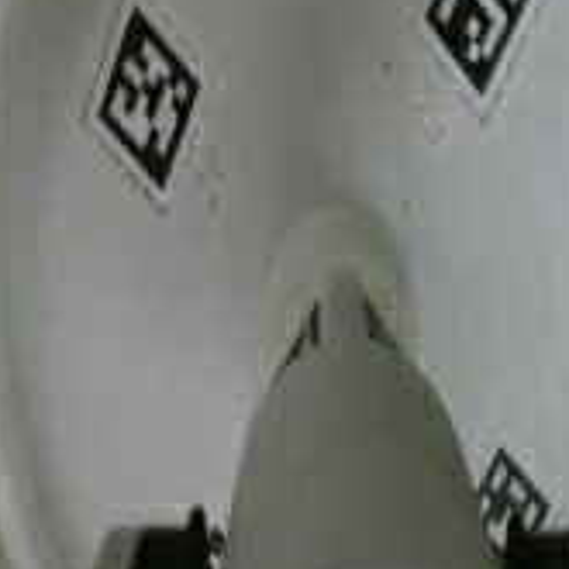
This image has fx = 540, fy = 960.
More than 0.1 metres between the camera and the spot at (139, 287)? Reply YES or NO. YES.
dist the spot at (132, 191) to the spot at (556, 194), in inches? Approximately 4.6 inches.
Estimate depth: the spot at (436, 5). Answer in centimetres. Approximately 14.0 centimetres.
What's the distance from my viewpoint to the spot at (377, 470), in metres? Approximately 0.070 metres.
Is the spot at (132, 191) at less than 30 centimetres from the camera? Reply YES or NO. YES.
